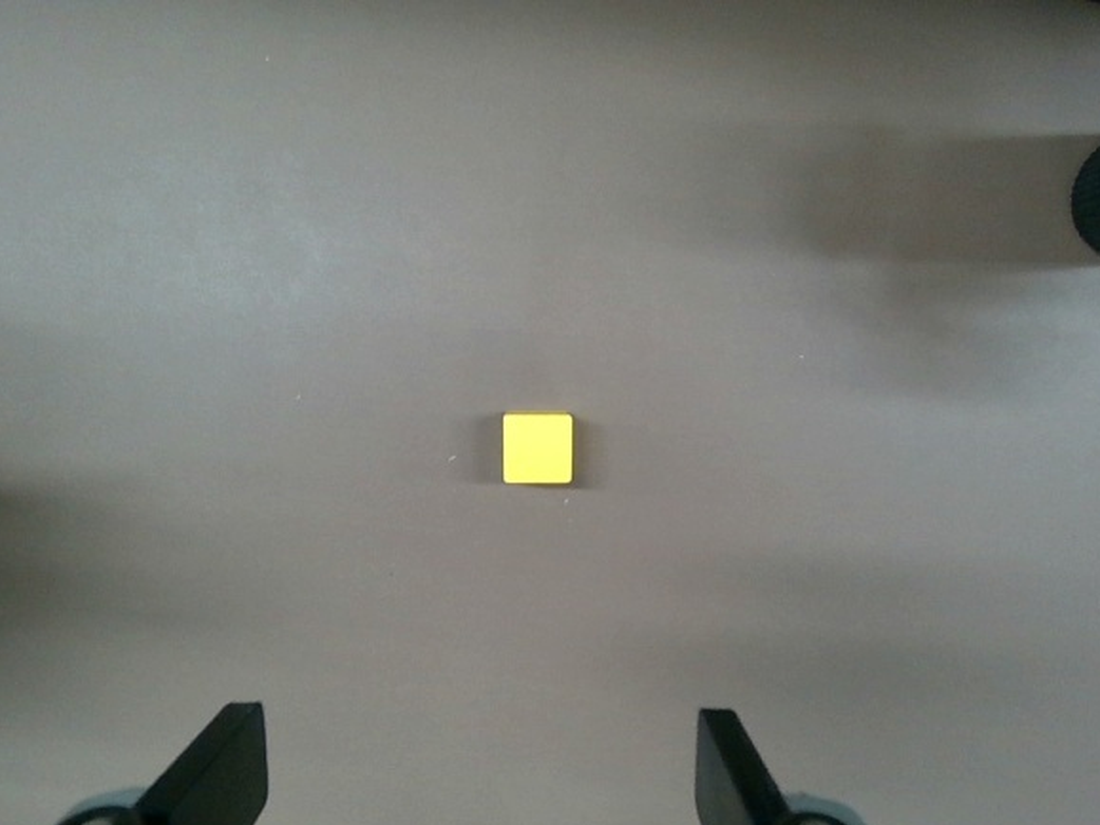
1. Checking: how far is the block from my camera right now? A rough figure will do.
21 inches.
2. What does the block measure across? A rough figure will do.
2 inches.
